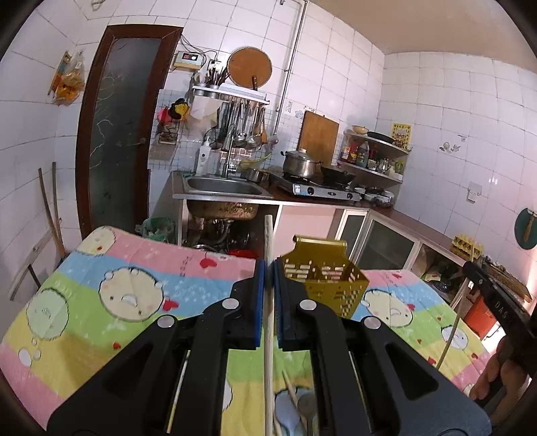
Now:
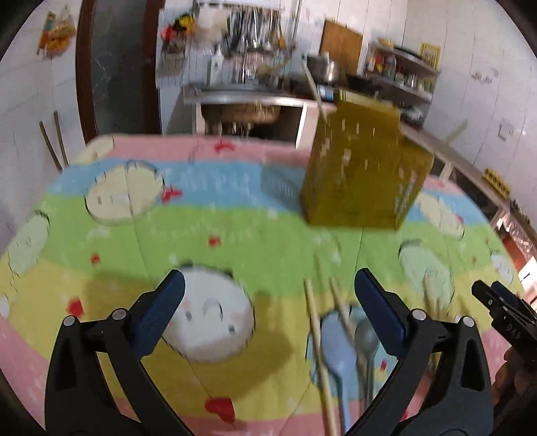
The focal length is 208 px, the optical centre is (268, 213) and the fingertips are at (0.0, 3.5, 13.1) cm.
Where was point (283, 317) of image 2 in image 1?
[250, 393]
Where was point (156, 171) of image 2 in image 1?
[156, 282]
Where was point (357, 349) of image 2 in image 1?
[301, 413]
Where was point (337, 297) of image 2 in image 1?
[287, 382]
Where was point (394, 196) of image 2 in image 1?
[340, 305]
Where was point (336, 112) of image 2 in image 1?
[294, 250]
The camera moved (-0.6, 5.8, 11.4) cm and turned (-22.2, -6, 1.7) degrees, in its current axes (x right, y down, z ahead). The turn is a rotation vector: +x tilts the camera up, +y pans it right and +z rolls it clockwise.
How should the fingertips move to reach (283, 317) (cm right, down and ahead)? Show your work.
Same point in image 1: (250, 393)
Lens distortion: too large to triangulate
Depth ≈ 17.1 cm
Right of the camera ≈ 1.3 cm
Down from the camera ≈ 9.4 cm
Offset = (right, down, depth) − fingertips = (1.3, 9.4, 17.1) − (0.0, 3.5, 13.1) = (1.3, 5.9, 4.0) cm
Would closing now pinch that exact spot? no
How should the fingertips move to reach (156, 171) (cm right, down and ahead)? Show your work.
Same point in image 1: (156, 282)
Lens distortion: too large to triangulate
Depth ≈ 29.9 cm
Right of the camera ≈ -18.3 cm
Down from the camera ≈ -6.9 cm
Offset = (right, down, depth) − fingertips = (-18.3, -6.9, 29.9) − (0.0, 3.5, 13.1) = (-18.3, -10.4, 16.8) cm
Would closing now pinch that exact spot? no
